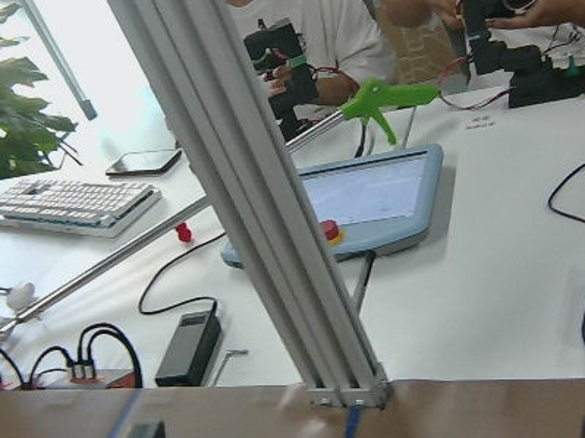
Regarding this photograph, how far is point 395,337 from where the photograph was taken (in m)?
0.74

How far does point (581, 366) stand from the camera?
2.036ft

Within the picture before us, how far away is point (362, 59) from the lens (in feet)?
4.89

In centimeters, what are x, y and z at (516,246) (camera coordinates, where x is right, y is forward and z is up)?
(26.0, 78.3, -3.2)

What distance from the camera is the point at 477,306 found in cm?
73.1

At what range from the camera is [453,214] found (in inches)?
34.45

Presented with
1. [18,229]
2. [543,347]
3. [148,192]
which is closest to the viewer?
[543,347]

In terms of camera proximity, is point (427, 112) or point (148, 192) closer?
point (427, 112)

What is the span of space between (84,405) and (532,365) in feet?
1.47

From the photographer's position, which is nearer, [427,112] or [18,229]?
[427,112]

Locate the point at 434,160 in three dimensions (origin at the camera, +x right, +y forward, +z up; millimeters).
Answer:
(196, 932, 81)

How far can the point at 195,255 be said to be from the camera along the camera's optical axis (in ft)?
3.34

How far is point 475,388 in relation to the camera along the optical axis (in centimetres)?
54.9

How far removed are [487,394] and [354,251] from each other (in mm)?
326

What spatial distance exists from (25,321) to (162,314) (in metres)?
0.25

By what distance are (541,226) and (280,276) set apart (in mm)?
422

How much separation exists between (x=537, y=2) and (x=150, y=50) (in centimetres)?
90.3

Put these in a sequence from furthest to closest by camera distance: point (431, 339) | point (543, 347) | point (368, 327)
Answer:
point (368, 327) → point (431, 339) → point (543, 347)

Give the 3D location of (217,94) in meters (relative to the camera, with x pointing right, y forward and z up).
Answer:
(-0.046, 0.421, 0.077)

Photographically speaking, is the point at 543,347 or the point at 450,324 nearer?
the point at 543,347

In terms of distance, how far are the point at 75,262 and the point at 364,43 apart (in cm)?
78.1

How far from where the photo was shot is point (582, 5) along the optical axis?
1138 mm

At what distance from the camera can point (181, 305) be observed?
0.93 metres
